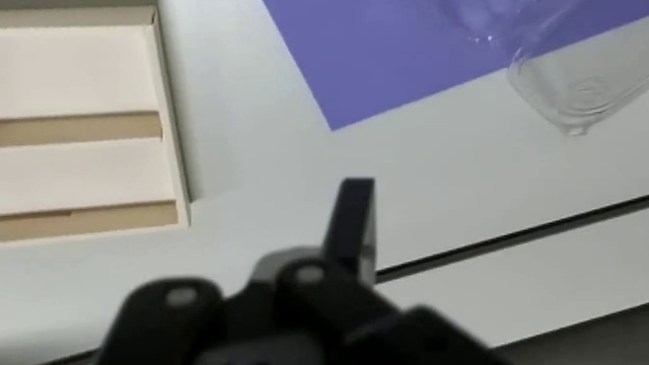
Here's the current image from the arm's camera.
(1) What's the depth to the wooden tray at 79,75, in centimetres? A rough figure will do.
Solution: 52 centimetres.
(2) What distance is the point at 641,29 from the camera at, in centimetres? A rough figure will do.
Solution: 53 centimetres.
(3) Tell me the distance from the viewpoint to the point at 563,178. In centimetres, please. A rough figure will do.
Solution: 64 centimetres.
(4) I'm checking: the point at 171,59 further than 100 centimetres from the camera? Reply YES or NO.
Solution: NO.
